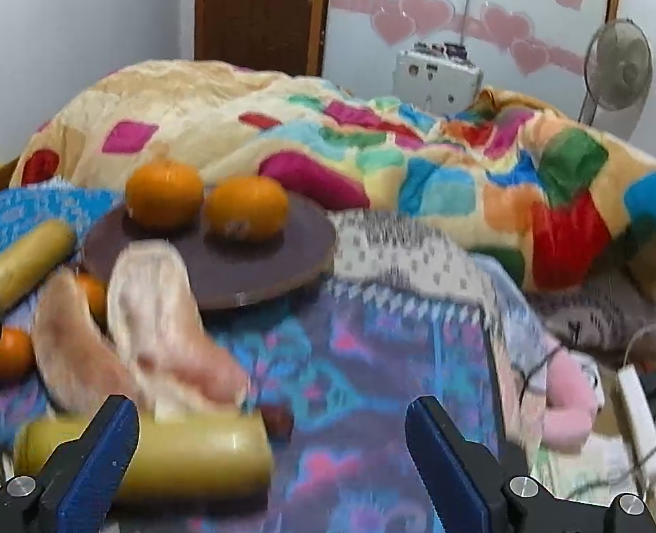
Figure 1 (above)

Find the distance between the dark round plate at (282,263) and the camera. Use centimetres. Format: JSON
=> {"value_cm": 29.5}
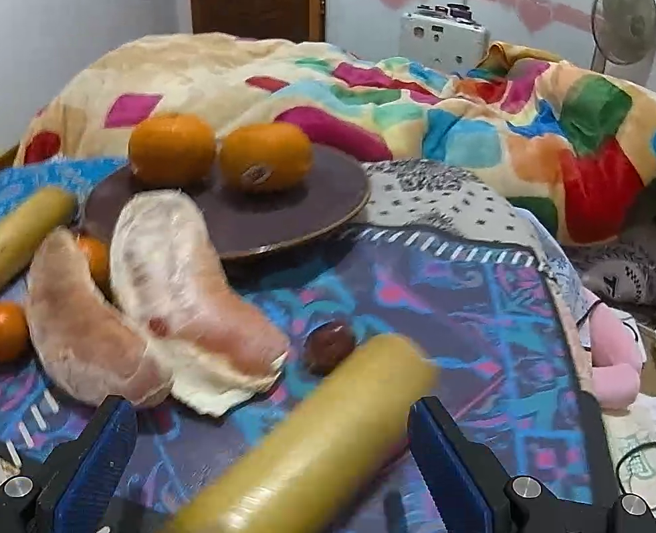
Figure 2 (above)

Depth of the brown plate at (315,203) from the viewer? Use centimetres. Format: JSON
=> {"value_cm": 27.2}
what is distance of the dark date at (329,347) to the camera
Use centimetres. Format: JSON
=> {"value_cm": 17.2}
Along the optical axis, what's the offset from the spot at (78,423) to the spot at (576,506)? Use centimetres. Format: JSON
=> {"value_cm": -6.8}
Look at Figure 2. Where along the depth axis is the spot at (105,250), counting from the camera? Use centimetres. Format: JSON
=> {"value_cm": 19.1}
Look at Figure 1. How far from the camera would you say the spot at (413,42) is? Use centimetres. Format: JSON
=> {"value_cm": 181.2}
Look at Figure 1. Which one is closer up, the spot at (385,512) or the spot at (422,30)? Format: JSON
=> {"value": "spot at (385,512)"}
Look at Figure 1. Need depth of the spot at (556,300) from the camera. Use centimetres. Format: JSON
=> {"value_cm": 55.8}
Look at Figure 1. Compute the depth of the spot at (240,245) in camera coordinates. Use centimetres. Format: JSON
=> {"value_cm": 31.6}
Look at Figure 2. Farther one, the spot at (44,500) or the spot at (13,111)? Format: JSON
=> {"value": "spot at (13,111)"}
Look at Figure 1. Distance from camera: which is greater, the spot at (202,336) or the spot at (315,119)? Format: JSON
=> {"value": "spot at (315,119)"}
